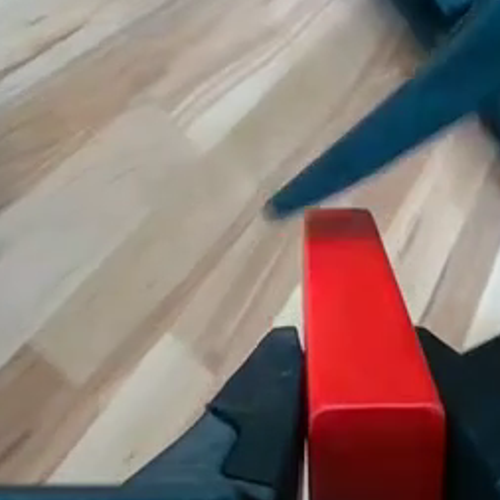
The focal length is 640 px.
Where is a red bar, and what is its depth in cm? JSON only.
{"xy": [360, 374], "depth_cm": 7.9}
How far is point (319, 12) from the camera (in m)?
0.45
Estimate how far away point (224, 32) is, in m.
0.38
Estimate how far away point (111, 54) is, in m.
0.33
